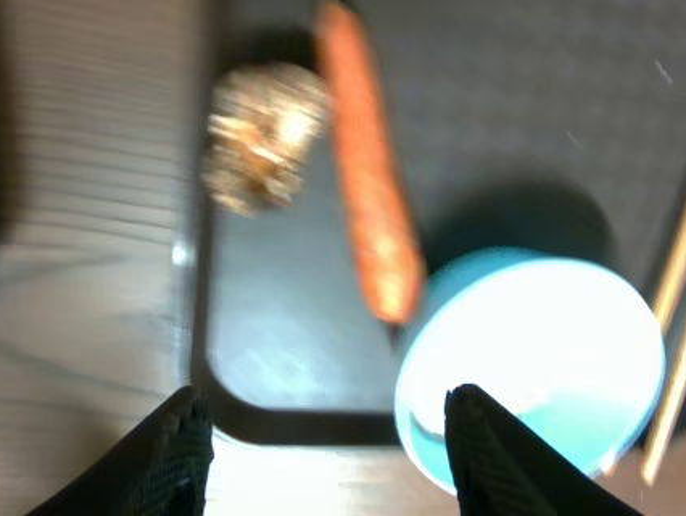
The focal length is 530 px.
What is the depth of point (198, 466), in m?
0.087
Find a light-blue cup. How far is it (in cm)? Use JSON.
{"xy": [535, 328], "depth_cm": 27.1}
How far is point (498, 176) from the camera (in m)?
0.244
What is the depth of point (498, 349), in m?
0.271
